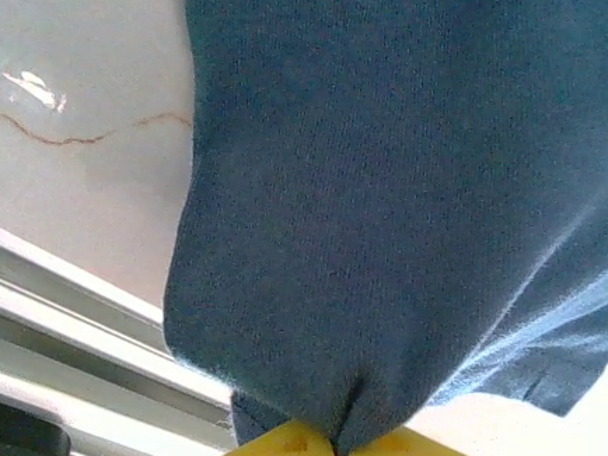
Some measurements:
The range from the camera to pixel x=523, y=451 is 19 centimeters.
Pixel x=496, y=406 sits 17 centimeters from the camera.
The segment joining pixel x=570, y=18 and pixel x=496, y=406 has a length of 12 centimeters.
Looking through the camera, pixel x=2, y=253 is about 12 centimeters away.
